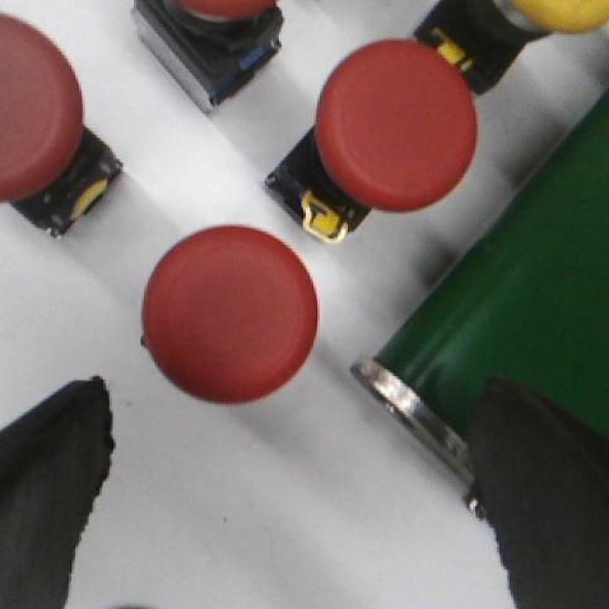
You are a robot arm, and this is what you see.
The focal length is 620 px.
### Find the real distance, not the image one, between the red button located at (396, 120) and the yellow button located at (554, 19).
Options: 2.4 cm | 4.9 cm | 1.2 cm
4.9 cm

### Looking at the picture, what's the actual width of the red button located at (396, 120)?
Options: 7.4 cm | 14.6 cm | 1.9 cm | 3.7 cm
3.7 cm

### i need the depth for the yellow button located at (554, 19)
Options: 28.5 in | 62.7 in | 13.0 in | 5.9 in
5.9 in

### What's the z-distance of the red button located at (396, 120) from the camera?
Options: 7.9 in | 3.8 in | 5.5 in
5.5 in

